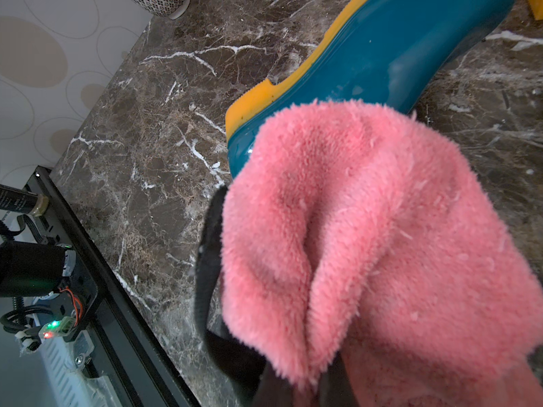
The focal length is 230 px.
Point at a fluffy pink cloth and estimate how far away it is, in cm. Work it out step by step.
Location: (373, 260)
Edge pixels: (222, 254), (520, 254)
Span in pixels = 520 - 222 = 298 px
Real span ≈ 9.9 cm
Depth = focal length · real span / span in pixels = 230 · 9.9 / 298 = 7.6 cm
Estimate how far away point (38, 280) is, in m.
0.289
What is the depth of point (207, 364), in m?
0.212
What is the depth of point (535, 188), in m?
0.157
